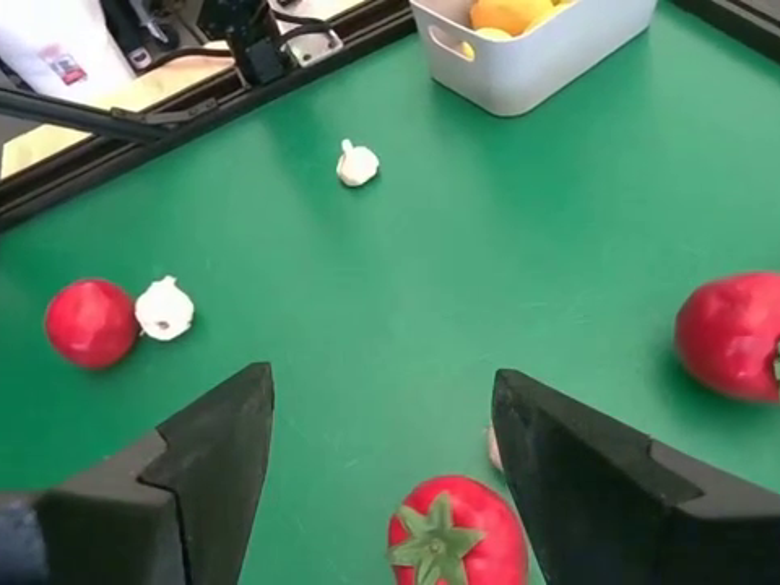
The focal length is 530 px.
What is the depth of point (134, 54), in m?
2.308
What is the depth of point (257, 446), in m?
0.090
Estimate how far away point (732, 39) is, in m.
0.434
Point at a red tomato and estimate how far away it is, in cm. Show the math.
Position in the image: (88, 322)
Edge pixels: (60, 291), (124, 354)
Apparent span = sqrt((124 - 60)**2 + (354 - 291)**2) = 90 px
Real span ~ 6.7 cm
Depth = focal length * real span / apparent span = 530 * 6.7 / 90 = 39.5 cm
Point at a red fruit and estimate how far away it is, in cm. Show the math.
Position in the image: (761, 324)
Edge pixels: (753, 401), (771, 273)
Apparent span = sqrt((771 - 753)**2 + (401 - 273)**2) = 129 px
Real span ~ 6.4 cm
Depth = focal length * real span / apparent span = 530 * 6.4 / 129 = 26.3 cm
